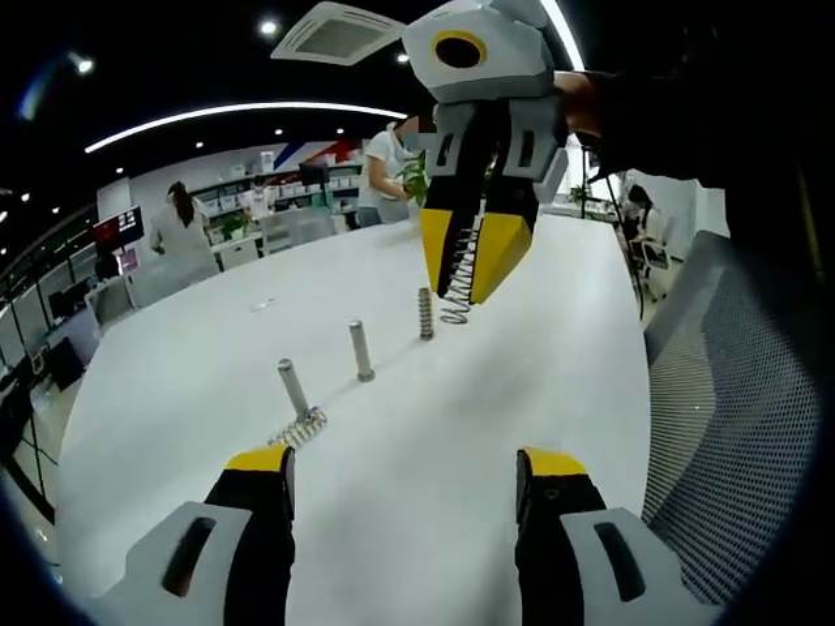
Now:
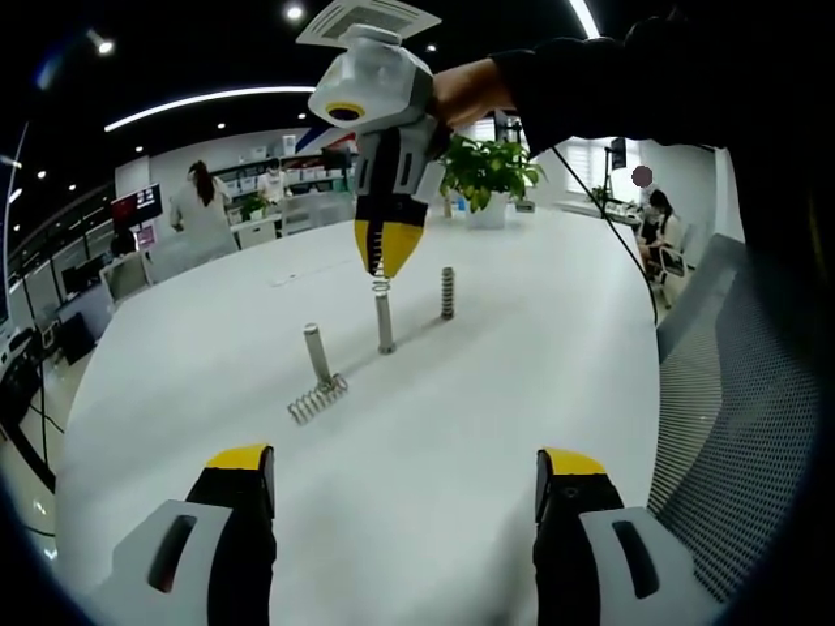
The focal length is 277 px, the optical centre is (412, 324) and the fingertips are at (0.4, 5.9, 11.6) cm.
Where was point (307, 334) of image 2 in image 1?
[281, 370]
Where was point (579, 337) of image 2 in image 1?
[564, 346]
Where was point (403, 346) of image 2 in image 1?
[382, 371]
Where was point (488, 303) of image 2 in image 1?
[469, 319]
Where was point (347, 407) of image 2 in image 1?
[330, 437]
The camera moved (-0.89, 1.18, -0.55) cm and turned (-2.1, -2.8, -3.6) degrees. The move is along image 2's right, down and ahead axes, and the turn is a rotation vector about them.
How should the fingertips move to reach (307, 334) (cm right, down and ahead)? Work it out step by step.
In image 1: (281, 370)
Lens distortion: too large to triangulate
Depth ≈ 19.0 cm
Right of the camera ≈ -7.6 cm
Down from the camera ≈ 0.7 cm
Offset = (right, down, depth) - fingertips = (-7.6, 0.7, 19.0) - (0.4, 5.9, 11.6) = (-8.0, -5.2, 7.4) cm
Would closing now pinch that exact spot? no
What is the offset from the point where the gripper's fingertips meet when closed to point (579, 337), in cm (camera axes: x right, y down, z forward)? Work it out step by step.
In image 1: (564, 346)
Lens distortion: too large to triangulate
Depth ≈ 26.4 cm
Right of the camera ≈ 18.5 cm
Down from the camera ≈ 1.3 cm
Offset = (right, down, depth) - fingertips = (18.5, 1.3, 26.4) - (0.4, 5.9, 11.6) = (18.1, -4.6, 14.8) cm
Would closing now pinch that exact spot? no
